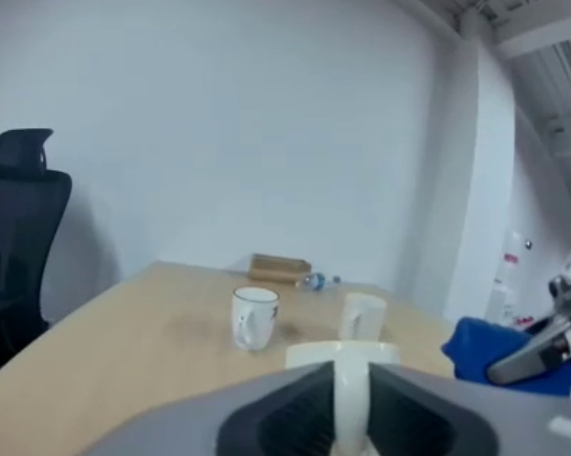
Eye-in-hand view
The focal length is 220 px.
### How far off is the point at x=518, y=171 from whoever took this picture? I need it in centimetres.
about 137.8 centimetres

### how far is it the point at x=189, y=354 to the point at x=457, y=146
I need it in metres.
about 1.460 metres

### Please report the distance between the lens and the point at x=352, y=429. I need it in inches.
about 2.9 inches

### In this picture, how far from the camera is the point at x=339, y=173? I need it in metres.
about 0.961 metres

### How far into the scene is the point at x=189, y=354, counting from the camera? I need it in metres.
about 0.302 metres

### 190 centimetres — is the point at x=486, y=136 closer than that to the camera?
yes

